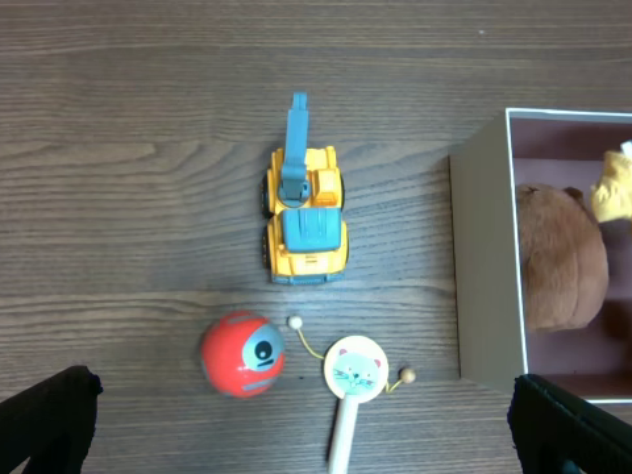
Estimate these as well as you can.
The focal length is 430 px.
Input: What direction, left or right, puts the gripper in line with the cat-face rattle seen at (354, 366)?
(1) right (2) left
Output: 1
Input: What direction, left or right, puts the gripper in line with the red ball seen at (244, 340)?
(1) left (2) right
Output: 1
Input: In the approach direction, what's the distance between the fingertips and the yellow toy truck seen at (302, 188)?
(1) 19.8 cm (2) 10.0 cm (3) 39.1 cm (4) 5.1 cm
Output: 1
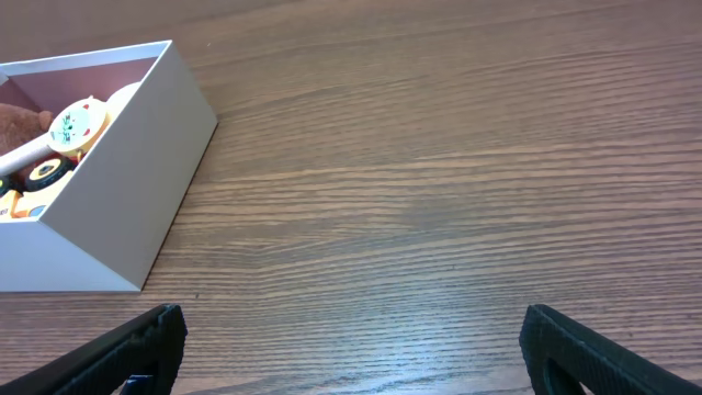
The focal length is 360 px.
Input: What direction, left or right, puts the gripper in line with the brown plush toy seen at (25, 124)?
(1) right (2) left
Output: 2
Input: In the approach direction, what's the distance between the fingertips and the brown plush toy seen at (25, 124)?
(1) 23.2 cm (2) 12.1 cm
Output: 1
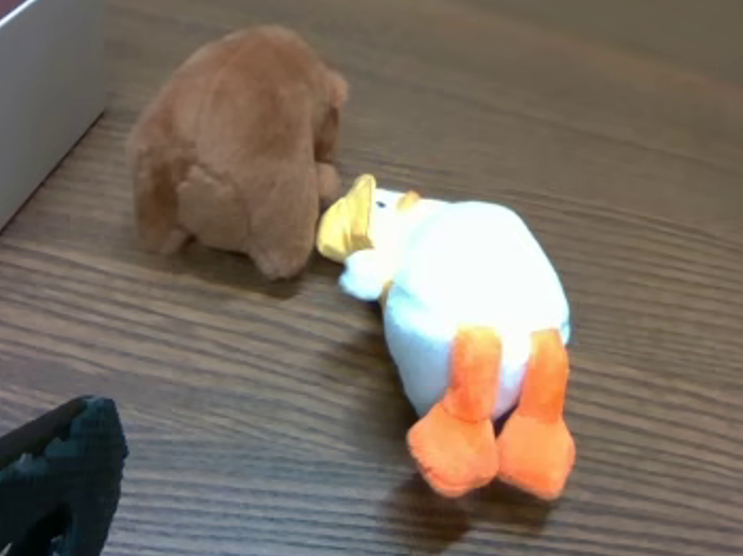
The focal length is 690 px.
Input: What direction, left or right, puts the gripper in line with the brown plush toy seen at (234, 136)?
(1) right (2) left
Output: 2
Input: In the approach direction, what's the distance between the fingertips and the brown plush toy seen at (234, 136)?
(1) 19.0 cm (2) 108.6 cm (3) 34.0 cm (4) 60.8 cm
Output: 1
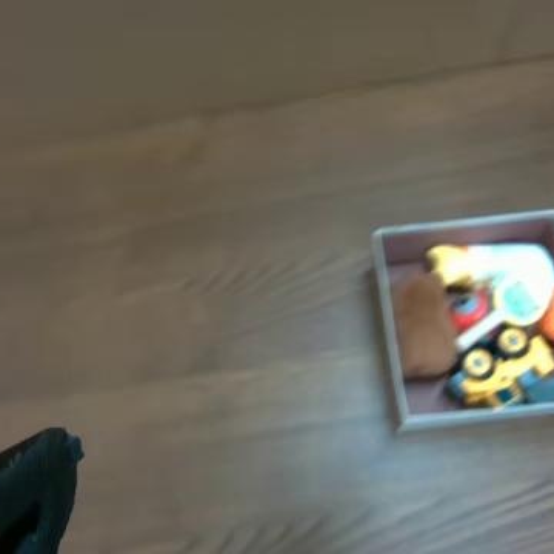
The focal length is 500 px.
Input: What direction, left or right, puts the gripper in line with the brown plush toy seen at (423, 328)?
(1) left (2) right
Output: 2
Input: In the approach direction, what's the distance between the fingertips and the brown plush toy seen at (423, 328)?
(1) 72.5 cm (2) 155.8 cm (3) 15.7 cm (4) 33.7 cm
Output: 4
